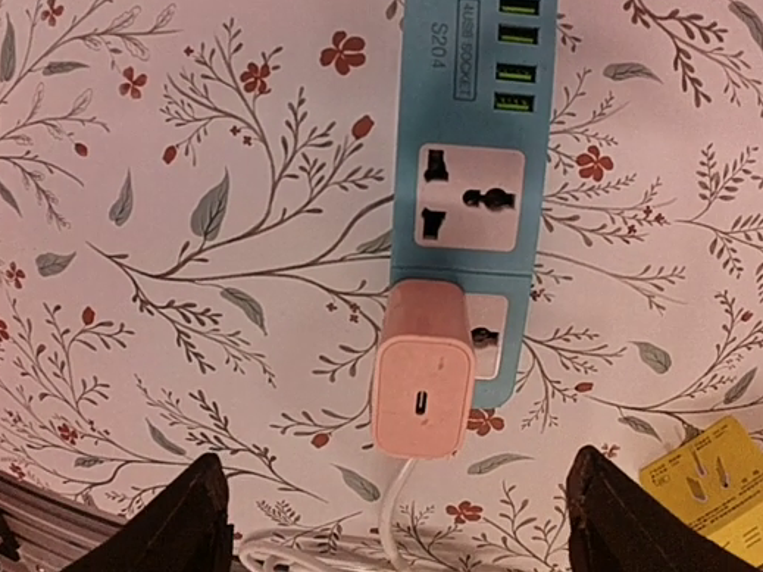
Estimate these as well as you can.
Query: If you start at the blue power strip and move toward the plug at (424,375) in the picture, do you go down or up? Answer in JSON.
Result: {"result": "down"}
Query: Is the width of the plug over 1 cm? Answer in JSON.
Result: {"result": true}
